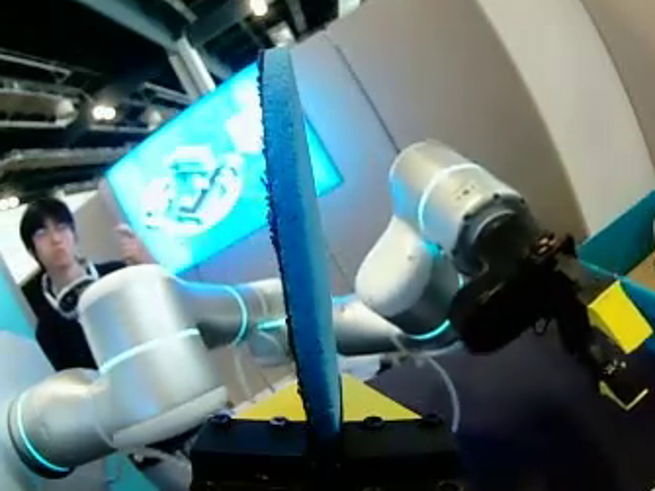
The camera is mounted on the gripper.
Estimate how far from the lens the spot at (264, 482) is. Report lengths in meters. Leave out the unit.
0.08

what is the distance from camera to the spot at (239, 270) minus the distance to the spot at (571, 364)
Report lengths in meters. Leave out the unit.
1.44

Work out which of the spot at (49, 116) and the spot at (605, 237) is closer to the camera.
spot at (605, 237)

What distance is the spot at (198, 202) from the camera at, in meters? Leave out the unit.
1.84

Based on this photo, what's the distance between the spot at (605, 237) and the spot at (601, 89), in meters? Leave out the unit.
1.42

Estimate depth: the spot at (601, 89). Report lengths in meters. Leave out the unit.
1.64

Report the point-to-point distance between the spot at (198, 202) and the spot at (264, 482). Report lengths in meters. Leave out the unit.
1.88

